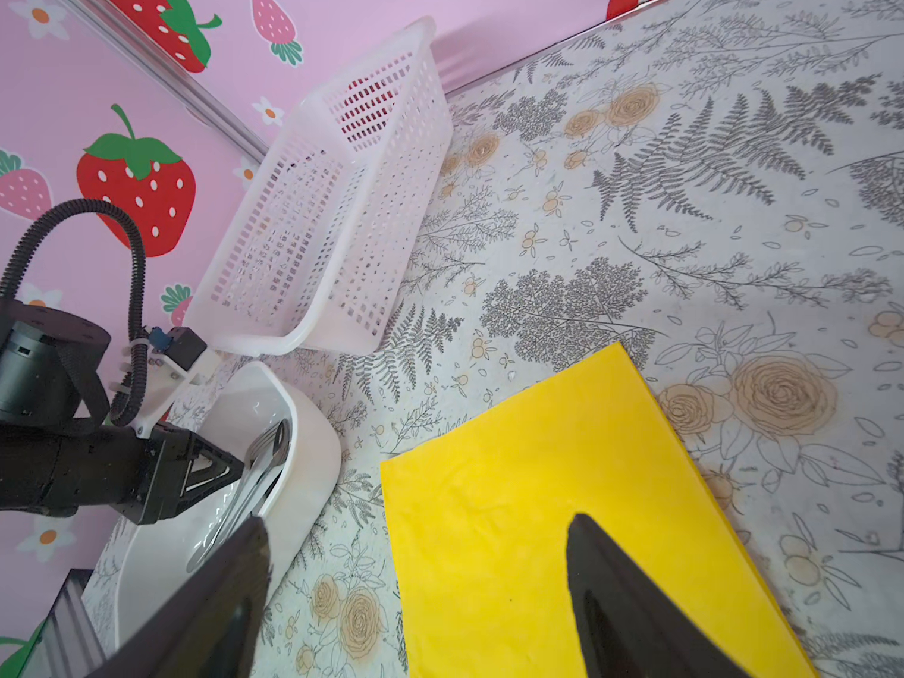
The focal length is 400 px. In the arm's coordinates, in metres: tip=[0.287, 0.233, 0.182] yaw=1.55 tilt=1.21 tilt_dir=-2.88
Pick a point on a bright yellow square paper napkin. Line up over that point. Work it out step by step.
Bright yellow square paper napkin: at (573, 448)
Going straight down, the gripper lands at: (613, 591)
Offset right in the picture ≈ -0.002 m
Offset up in the picture ≈ 0.067 m
Picture right, in the arm's axes = (cos(yaw), sin(yaw)) = (cos(1.55), sin(1.55)) = (0.021, 1.000)
Picture up, in the arm's axes = (-sin(yaw), cos(yaw)) = (-1.000, 0.021)
Move = offset right · picture right + offset up · picture up = -0.002 · (0.021, 1.000) + 0.067 · (-1.000, 0.021) = (-0.067, -0.001) m
Goal = tip + move = (0.287, 0.233) + (-0.067, -0.001) = (0.220, 0.232) m
Length of the move = √((-0.067)² + (-0.001)²) = 0.067 m
Lined up to begin with (within 0.02 m)? 0.067 ≥ 0.02, so no
